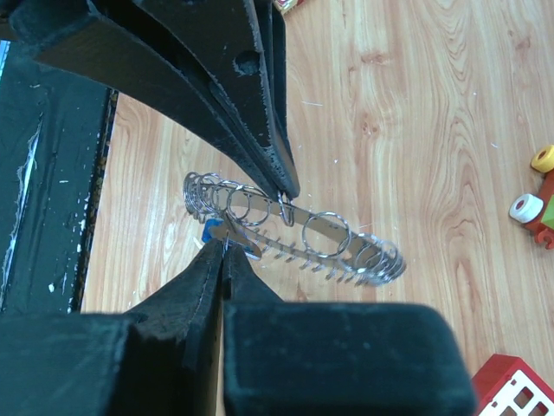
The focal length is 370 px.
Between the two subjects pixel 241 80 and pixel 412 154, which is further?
pixel 412 154

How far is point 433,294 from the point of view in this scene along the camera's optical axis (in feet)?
1.20

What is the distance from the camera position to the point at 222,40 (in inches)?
3.68

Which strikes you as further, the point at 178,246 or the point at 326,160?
the point at 326,160

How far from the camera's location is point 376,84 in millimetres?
427

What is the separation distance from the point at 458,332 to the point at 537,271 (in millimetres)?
104

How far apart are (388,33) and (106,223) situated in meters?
0.38

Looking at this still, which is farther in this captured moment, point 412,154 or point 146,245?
point 412,154

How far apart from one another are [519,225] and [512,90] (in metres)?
0.16

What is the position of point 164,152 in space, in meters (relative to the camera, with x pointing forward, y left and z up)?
(0.375, 0.117, 0.058)

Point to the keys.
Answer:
(214, 230)

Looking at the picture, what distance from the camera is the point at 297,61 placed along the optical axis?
0.42 metres

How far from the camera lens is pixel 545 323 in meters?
0.37

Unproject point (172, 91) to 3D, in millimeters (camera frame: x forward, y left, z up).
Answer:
(107, 31, 35)

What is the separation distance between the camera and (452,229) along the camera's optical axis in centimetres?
38.8

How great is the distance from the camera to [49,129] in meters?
0.36

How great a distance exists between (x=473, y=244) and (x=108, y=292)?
1.163 feet

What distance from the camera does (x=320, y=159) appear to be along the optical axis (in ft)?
1.29
